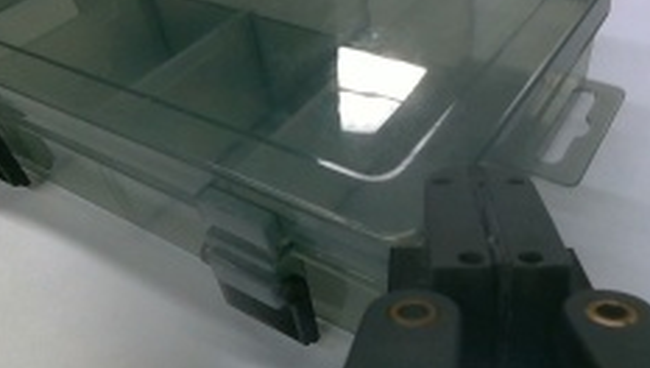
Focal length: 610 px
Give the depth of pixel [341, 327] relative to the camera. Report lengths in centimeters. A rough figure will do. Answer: 15 cm
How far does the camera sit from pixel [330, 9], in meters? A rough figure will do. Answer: 0.20 m
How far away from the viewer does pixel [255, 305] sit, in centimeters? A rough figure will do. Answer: 15 cm
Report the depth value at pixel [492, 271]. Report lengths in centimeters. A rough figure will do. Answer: 7 cm
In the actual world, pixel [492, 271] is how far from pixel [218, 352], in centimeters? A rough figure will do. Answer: 10 cm
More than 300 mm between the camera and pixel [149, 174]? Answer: No
